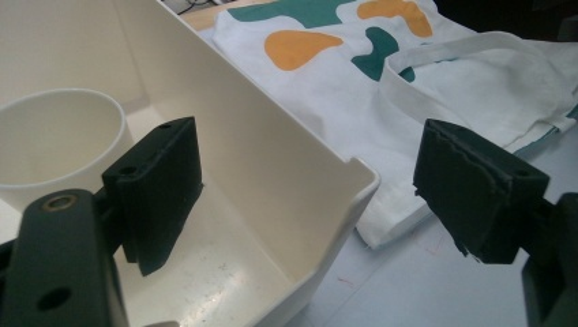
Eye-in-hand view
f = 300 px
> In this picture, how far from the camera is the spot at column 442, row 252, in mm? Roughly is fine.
Estimated at 248 millimetres.
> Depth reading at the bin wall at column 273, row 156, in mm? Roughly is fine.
About 178 millimetres from the camera.
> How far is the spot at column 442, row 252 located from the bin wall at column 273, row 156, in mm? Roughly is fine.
approx 174 millimetres
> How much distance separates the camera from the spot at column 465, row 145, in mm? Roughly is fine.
About 82 millimetres.
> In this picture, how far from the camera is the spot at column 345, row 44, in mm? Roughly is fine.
351 millimetres from the camera.
